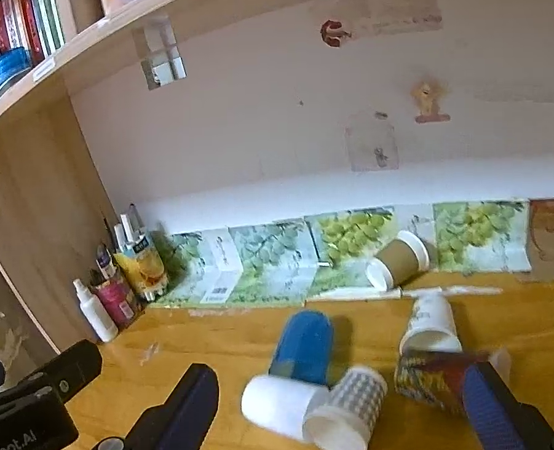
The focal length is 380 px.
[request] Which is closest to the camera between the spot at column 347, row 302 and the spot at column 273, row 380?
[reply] The spot at column 273, row 380
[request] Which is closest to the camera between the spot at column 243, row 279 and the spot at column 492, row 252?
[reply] The spot at column 492, row 252
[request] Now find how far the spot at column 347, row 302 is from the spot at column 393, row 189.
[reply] 18.6 centimeters
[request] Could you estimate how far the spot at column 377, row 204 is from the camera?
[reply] 57.8 centimeters
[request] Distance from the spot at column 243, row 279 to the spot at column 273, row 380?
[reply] 31.9 centimeters
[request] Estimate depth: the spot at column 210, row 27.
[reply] 51.7 centimeters
